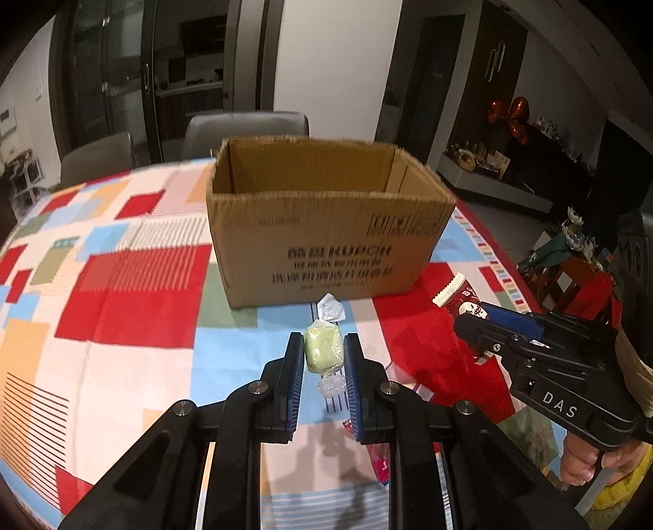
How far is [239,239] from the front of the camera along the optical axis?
20.3 cm

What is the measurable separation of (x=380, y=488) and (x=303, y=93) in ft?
4.84

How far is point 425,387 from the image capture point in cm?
24.1

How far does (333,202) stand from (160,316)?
243mm

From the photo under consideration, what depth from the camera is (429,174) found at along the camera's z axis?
0.852 ft

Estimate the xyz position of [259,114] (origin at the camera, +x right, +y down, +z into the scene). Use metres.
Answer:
(-0.184, -0.468, 0.596)

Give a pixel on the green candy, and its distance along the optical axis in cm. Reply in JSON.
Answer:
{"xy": [324, 350], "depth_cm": 11.4}

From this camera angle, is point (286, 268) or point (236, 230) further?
point (286, 268)

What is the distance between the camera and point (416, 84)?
7.855ft

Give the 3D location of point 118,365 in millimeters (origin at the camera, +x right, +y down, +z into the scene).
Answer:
(-236, 101, 205)

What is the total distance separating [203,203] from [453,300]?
1.454ft

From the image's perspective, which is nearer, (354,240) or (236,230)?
(236,230)

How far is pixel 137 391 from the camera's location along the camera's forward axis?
0.19 m

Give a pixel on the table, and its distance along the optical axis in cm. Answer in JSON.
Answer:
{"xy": [135, 293], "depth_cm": 27.4}

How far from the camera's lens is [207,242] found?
1.163ft

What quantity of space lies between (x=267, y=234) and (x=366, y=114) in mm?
1358

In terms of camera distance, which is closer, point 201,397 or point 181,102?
point 201,397

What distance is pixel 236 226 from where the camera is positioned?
192 mm

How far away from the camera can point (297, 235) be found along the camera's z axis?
213 millimetres

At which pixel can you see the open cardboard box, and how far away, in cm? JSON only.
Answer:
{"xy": [323, 228], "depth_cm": 21.2}
